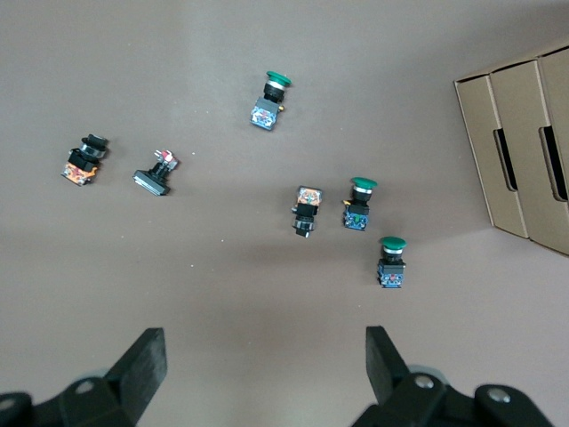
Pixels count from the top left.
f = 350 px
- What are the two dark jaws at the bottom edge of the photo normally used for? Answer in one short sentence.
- They are used to grip and pick up objects.
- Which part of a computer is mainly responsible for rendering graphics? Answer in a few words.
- The graphics processing unit (GPU)
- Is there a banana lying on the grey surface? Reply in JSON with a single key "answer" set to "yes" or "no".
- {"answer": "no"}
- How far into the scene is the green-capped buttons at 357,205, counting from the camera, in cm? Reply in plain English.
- 52.4cm.
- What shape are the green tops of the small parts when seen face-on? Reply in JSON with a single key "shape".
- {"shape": "round"}
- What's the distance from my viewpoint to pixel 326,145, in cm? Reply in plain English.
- About 52.9cm.
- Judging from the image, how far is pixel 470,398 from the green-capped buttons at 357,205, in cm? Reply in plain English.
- approx 43.0cm
